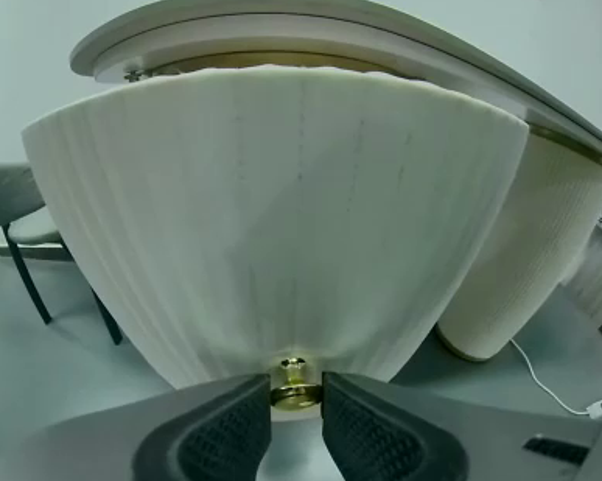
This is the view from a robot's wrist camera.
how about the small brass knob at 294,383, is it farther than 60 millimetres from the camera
yes
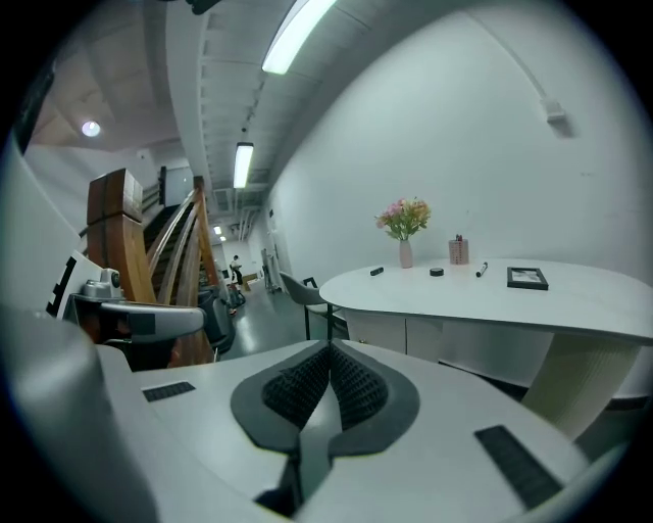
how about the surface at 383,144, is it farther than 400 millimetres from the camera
yes
